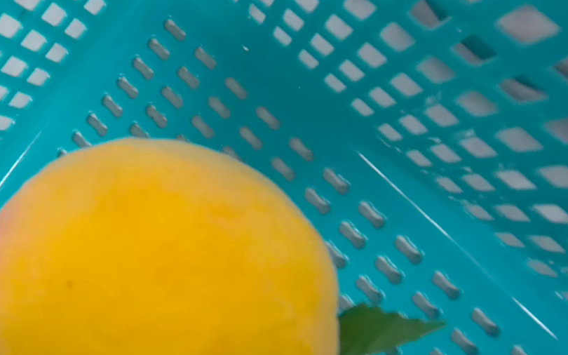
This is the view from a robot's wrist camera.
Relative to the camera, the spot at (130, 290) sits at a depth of 7.1 centimeters.
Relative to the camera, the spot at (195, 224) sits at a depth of 7.7 centimeters.
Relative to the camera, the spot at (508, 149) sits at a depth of 13.4 centimeters.
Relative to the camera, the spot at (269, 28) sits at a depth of 15.2 centimeters.
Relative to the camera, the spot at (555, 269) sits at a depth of 16.8 centimeters.
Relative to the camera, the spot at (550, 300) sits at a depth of 18.1 centimeters.
